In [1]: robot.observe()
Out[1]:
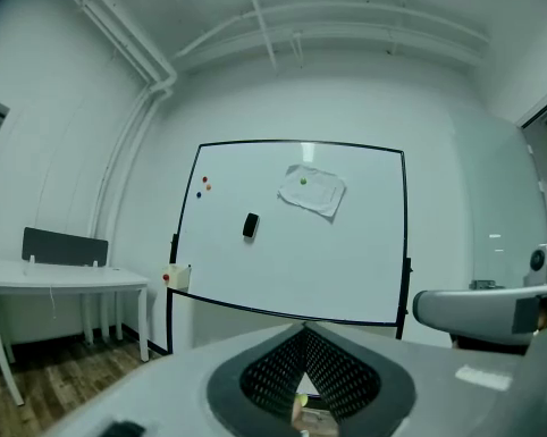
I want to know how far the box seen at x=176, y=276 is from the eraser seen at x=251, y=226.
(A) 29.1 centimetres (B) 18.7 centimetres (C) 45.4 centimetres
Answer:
C
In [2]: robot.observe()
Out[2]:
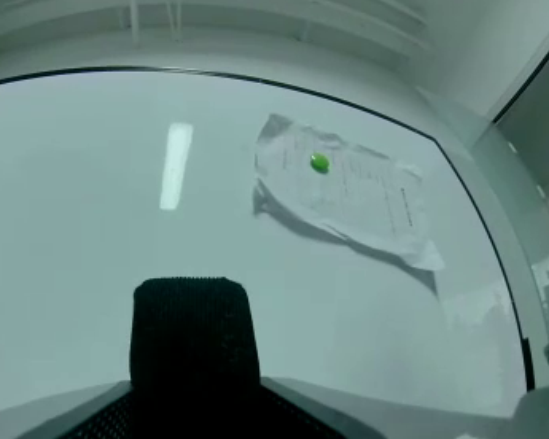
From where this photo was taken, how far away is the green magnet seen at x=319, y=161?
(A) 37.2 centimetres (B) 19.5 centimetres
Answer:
A
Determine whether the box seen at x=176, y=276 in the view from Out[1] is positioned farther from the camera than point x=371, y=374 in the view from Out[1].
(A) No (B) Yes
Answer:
B
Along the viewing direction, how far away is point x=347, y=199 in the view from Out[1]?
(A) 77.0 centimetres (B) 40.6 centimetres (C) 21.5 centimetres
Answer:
A
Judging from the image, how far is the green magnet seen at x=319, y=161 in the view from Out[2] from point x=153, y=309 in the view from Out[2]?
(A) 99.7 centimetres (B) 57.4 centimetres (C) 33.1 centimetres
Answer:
C
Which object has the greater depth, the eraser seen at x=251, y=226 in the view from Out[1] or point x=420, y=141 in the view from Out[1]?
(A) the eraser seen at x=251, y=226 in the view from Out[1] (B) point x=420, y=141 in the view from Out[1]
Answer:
B
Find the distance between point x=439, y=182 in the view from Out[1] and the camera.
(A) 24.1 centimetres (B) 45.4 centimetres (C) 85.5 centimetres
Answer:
C
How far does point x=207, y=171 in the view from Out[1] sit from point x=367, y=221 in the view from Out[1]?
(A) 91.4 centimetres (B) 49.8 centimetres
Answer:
A
